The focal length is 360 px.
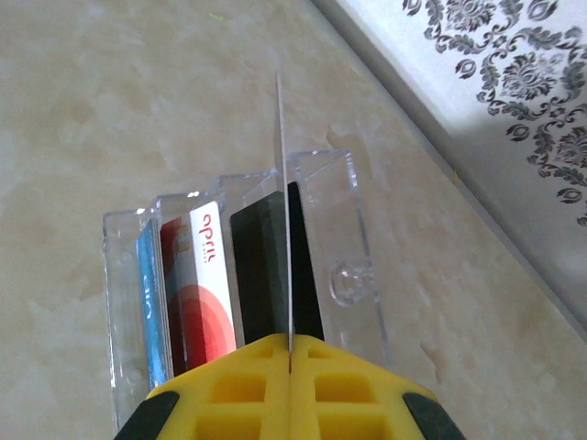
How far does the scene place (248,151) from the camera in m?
0.234

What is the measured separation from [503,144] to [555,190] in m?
0.050

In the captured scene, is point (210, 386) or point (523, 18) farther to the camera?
point (523, 18)

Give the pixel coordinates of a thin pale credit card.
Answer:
[283, 183]

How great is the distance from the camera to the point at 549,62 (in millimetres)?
217

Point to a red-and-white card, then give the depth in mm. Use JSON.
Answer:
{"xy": [204, 275], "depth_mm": 146}

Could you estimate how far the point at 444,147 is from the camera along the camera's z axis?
0.295 m

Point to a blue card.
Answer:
(150,293)

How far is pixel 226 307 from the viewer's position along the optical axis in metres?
0.138

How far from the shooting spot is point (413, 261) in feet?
0.837

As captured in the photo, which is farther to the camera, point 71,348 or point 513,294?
point 513,294

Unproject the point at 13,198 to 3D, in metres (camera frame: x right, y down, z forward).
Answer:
(-0.143, -0.013, 0.186)

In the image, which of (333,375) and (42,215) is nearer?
(333,375)

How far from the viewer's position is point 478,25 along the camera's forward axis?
9.08 inches

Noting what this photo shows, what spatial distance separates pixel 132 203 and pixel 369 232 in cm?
15.2

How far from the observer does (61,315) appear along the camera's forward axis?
0.595ft

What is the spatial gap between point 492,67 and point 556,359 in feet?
0.738

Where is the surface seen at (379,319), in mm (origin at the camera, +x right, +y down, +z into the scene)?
(60, 63, 237)

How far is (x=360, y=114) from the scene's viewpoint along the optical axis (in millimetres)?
270

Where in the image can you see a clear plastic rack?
(357, 238)

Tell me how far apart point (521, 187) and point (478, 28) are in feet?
0.408

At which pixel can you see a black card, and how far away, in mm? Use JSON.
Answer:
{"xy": [257, 275], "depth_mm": 140}
